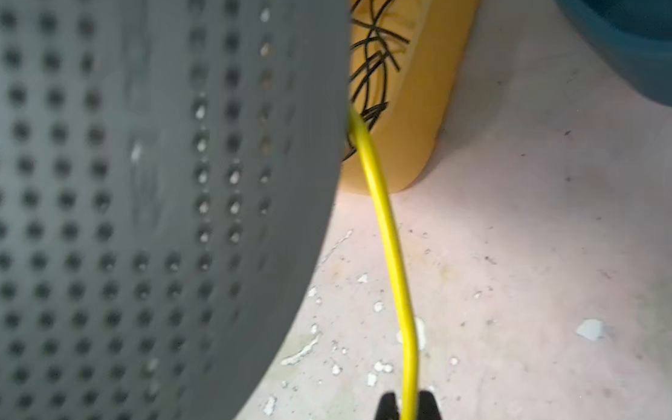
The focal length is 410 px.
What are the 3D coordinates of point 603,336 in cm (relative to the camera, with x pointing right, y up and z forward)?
(12.5, -5.5, 17.6)

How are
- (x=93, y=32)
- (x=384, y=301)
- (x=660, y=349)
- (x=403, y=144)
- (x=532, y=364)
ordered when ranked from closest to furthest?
(x=93, y=32) → (x=660, y=349) → (x=532, y=364) → (x=403, y=144) → (x=384, y=301)

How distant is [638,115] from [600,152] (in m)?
0.03

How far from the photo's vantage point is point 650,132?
183 mm

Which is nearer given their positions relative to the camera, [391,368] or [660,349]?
[660,349]

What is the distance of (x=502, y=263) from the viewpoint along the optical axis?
22.0 centimetres

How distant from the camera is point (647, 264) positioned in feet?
0.56

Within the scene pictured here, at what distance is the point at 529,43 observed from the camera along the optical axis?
0.25m

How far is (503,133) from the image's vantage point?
243 mm

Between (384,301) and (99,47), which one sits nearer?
(99,47)

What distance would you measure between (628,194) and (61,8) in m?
0.22

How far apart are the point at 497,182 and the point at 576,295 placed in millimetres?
75

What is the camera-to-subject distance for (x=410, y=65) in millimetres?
225

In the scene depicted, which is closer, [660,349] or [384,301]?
[660,349]

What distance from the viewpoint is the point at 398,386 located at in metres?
0.24

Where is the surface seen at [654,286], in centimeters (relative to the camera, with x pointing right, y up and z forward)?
(14.4, -3.3, 16.7)

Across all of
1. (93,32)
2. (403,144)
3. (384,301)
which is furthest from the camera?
(384,301)

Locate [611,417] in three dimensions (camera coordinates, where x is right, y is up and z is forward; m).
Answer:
(0.120, -0.085, 0.166)

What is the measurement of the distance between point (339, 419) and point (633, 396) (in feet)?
0.55

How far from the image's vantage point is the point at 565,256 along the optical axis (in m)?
0.20

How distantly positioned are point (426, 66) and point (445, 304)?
0.441ft

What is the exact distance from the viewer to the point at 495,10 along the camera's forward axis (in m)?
0.28

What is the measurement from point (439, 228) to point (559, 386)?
10.5cm
